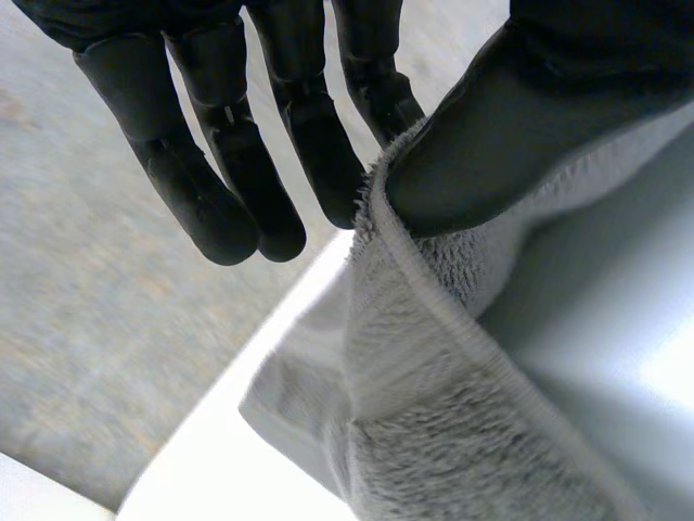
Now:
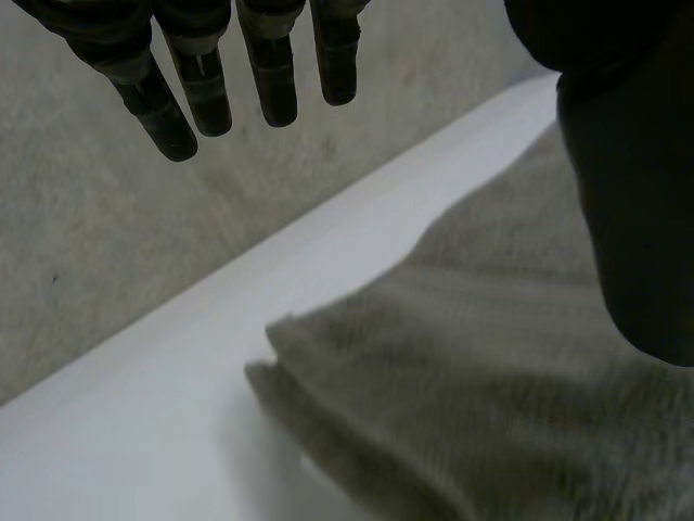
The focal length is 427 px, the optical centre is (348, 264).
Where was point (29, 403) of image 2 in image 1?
[253, 354]
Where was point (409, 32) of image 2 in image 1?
out of view
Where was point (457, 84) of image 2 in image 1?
out of view
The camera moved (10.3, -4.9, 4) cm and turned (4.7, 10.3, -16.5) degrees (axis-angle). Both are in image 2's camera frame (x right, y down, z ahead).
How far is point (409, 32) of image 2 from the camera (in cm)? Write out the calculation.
Same point in image 1: out of view, so can't triangulate
Depth by eye ≈ 73.9 cm
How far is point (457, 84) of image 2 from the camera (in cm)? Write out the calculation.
Same point in image 1: out of view, so can't triangulate
Depth by eye ≈ 80.4 cm
